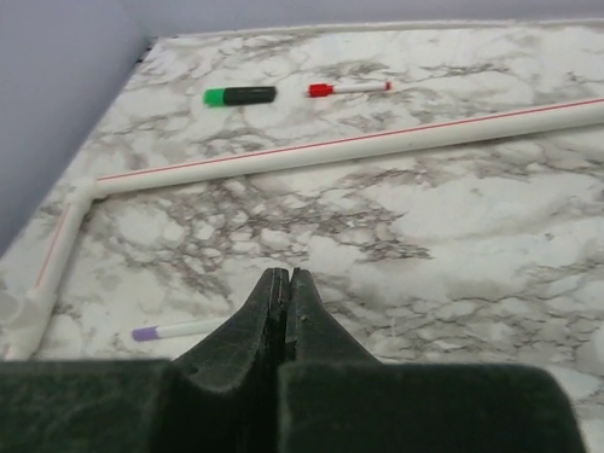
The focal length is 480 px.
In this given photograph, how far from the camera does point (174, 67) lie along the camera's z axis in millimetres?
754

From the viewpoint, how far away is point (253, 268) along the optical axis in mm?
498

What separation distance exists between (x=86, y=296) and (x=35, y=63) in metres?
0.375

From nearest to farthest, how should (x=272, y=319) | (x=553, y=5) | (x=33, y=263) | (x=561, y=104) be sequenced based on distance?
(x=272, y=319)
(x=561, y=104)
(x=553, y=5)
(x=33, y=263)

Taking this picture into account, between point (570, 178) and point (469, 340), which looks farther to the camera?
point (570, 178)

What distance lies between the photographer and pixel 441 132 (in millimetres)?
503

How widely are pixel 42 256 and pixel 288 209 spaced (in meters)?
0.338

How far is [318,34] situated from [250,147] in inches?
8.53

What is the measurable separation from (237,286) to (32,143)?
0.437 metres

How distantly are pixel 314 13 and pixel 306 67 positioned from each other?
0.099 metres

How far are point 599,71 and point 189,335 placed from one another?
507 millimetres

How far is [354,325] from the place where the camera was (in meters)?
0.429

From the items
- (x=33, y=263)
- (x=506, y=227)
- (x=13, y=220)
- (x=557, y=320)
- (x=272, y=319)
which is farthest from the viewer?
(x=13, y=220)

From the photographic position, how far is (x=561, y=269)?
15.56 inches

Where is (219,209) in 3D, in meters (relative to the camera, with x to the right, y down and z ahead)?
(-0.097, -0.020, 0.558)

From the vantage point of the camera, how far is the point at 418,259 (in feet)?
1.451

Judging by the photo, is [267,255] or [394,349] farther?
[267,255]

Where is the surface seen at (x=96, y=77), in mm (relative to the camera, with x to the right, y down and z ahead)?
(-342, -247, 784)

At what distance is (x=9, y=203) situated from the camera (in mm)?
686

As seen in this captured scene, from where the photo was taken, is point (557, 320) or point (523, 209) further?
point (523, 209)

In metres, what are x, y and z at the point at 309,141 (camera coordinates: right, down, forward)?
(0.010, -0.102, 0.568)

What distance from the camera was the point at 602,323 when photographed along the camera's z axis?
363 millimetres

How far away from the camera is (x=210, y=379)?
0.070 meters
